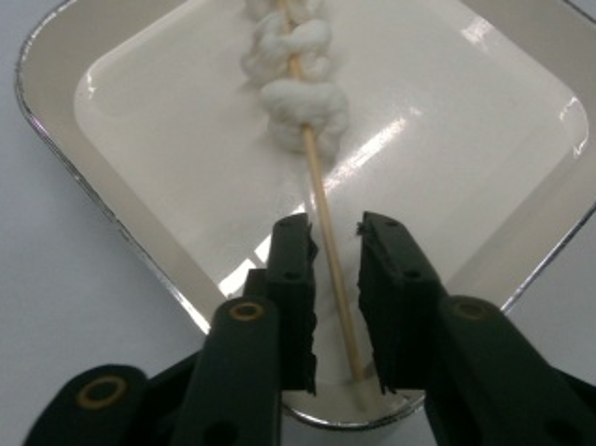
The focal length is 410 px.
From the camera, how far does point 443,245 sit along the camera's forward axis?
4.82 inches

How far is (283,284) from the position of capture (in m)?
0.074

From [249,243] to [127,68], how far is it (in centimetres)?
7.4

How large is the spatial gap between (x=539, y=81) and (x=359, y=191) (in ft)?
0.256

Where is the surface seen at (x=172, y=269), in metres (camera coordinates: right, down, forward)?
(-0.033, 0.012, 0.105)

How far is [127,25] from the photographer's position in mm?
135

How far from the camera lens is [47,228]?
0.391ft

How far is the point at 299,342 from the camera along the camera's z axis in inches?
2.97

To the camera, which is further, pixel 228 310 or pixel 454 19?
pixel 454 19

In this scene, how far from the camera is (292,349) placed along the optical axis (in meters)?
0.075

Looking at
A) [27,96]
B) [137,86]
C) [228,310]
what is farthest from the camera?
[137,86]

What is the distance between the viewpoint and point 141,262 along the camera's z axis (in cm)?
11.8

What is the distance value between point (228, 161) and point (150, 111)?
0.032 meters

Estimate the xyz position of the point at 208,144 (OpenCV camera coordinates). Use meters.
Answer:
(-0.028, -0.025, 0.128)

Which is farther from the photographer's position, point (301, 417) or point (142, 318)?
point (142, 318)

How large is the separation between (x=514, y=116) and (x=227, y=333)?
0.408ft

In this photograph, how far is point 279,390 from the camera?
0.055 metres

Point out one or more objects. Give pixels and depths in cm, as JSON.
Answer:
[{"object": "shallow cream tray", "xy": [477, 112], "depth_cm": 13.7}, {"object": "wooden skewer", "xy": [309, 155], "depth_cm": 12.3}]
